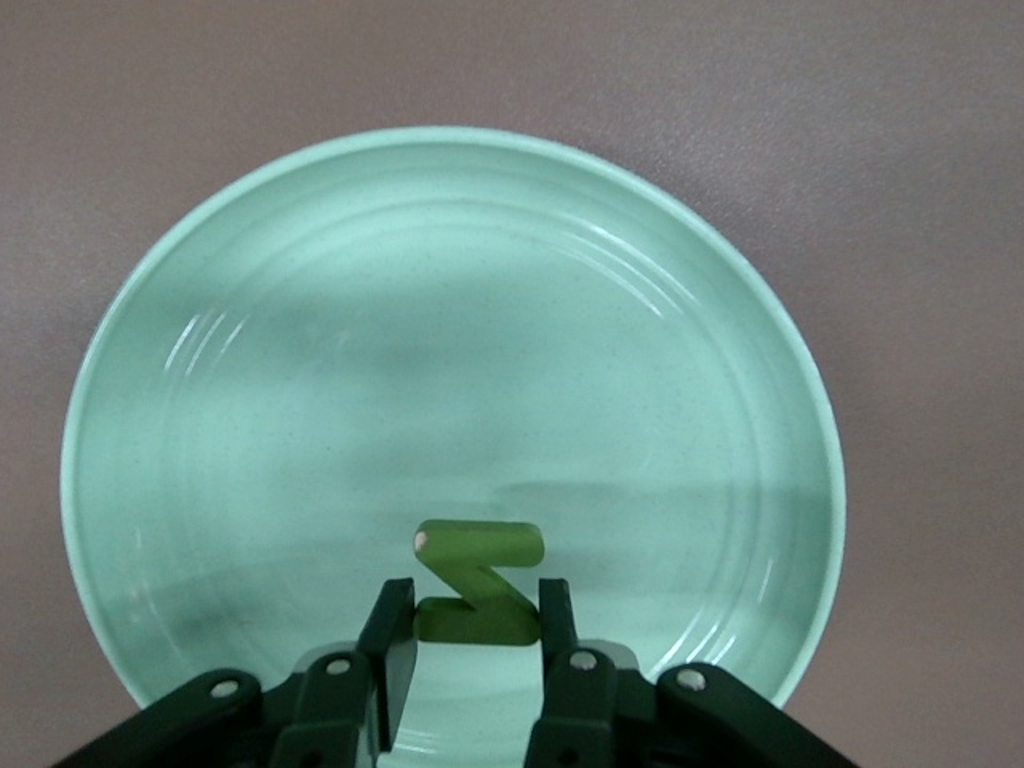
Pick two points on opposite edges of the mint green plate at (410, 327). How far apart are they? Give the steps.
True size ≈ 18.5 cm
Opposite edges: (69, 416), (830, 414)
Apparent size = √((830 − 69)² + (416 − 414)²) = 761 px
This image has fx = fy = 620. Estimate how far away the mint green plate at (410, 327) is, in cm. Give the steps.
Distance from the camera = focal length × true size / apparent size = 620 × 18.5 / 761 = 15.1 cm
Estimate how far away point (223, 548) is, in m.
0.178
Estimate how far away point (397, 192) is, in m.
0.151
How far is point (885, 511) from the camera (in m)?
0.176
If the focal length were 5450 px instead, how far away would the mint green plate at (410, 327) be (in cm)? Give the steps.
Distance from the camera = focal length × true size / apparent size = 5450 × 18.5 / 761 = 132.5 cm
